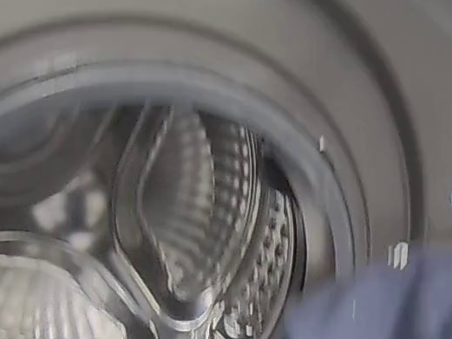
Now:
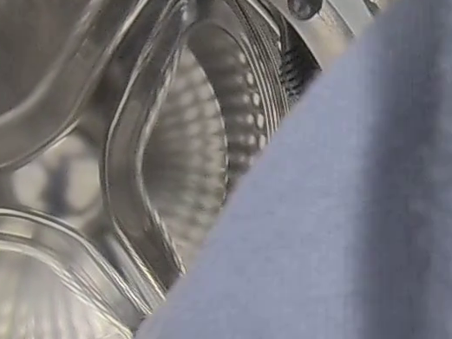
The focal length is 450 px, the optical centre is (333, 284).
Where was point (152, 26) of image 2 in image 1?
hidden
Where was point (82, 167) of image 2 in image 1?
[91, 196]
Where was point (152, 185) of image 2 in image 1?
[148, 206]
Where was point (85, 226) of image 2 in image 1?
[91, 244]
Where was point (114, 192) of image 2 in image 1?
[116, 217]
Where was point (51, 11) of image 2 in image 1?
hidden
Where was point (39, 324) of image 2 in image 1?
[50, 325]
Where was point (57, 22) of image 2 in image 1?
hidden
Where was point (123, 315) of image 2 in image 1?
[119, 318]
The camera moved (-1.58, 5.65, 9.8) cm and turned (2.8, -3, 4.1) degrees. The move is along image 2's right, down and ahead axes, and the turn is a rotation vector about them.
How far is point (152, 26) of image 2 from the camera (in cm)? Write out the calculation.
Match in image 1: hidden, so can't triangulate
Depth by eye ≈ 38.4 cm
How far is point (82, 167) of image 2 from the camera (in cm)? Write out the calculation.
Match in image 1: (91, 196)
Lens distortion: too large to triangulate
Depth by eye ≈ 37.8 cm
